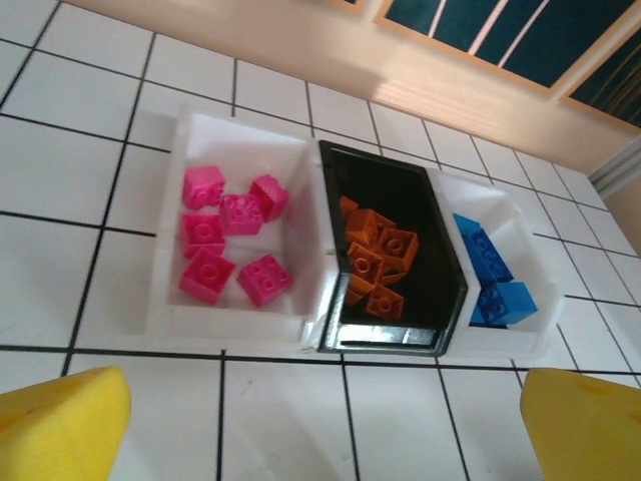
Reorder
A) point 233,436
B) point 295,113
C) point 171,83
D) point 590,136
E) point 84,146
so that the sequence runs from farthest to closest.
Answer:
point 590,136 > point 295,113 > point 171,83 > point 84,146 > point 233,436

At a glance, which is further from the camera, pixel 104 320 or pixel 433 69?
pixel 433 69

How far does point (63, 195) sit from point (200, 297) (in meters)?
0.140

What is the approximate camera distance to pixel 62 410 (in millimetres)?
72

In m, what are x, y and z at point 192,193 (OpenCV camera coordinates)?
(-0.107, -0.041, 0.336)

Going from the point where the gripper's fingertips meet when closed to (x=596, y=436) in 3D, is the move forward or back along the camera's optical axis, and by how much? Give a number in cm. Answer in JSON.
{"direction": "back", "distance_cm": 2.3}

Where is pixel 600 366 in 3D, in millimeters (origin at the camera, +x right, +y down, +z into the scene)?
(333, 146, 463)

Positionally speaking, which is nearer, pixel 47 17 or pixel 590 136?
pixel 47 17

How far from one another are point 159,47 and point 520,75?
1.677 feet

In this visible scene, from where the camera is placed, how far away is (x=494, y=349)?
361 mm

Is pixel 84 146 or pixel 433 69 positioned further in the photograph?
pixel 433 69

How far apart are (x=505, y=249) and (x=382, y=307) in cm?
17.5

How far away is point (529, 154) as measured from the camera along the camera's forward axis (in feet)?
2.383

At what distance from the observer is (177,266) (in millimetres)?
311

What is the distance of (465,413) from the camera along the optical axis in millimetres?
351

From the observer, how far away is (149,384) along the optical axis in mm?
264

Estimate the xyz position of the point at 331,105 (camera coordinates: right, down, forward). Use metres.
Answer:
(0.017, -0.189, 0.545)

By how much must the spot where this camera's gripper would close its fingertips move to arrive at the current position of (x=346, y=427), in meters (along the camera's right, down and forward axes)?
(0.019, 0.107, 0.207)

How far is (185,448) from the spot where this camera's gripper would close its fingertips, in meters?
0.204

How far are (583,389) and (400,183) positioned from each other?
0.343 m

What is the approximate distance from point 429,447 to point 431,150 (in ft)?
1.348

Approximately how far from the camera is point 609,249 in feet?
2.099

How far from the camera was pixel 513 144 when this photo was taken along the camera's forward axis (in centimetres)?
70.8

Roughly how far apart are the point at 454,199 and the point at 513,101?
0.310m

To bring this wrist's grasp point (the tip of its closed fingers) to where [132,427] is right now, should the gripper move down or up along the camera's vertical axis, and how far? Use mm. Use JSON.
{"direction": "down", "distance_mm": 82}

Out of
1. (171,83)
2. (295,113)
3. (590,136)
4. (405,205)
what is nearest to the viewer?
(405,205)

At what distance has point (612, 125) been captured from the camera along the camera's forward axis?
0.697 meters
